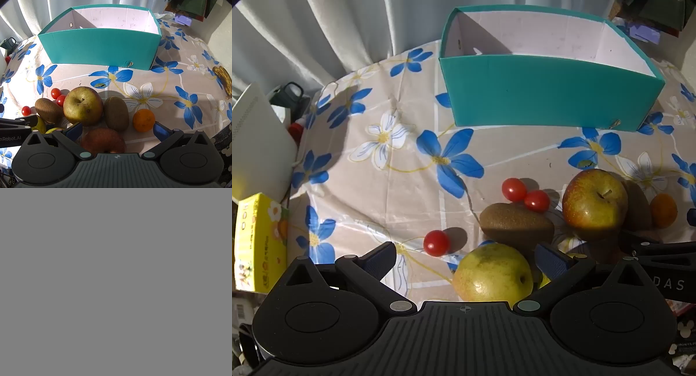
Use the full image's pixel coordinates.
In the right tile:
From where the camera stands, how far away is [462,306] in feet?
0.206

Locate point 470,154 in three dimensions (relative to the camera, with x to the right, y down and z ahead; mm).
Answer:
(8, -45, 268)

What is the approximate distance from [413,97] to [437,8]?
25.1 centimetres

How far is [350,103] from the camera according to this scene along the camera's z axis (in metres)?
0.358

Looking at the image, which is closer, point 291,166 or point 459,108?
point 459,108

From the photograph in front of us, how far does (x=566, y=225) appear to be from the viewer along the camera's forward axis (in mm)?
215

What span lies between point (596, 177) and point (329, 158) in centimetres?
37.2

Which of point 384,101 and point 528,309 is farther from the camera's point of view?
point 384,101

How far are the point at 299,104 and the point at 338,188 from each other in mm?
344

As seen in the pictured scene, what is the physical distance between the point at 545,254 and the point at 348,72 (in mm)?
551

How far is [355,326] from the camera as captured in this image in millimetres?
48

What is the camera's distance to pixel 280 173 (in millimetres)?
285

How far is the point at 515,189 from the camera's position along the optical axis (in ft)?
0.721

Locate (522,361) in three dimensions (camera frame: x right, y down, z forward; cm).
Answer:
(1.4, 4.1, 3.9)

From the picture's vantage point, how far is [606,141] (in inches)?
9.87

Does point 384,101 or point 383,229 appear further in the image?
point 384,101

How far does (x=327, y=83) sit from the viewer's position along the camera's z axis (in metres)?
0.411
